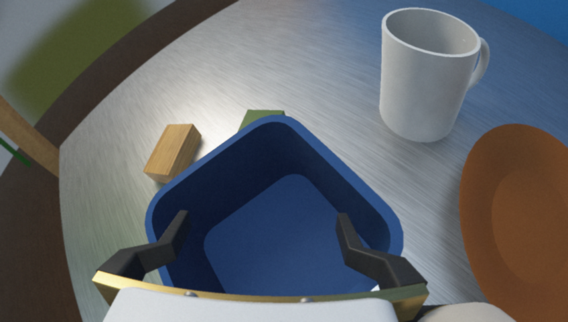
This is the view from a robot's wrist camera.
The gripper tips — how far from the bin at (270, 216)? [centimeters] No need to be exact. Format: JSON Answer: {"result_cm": 9}
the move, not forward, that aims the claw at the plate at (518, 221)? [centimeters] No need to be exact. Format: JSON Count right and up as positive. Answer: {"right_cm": 21, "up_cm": -3}
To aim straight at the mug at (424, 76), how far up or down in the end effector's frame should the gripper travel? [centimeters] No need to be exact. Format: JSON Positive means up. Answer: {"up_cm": 7}
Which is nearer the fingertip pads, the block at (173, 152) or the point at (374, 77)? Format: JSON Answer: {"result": "block at (173, 152)"}
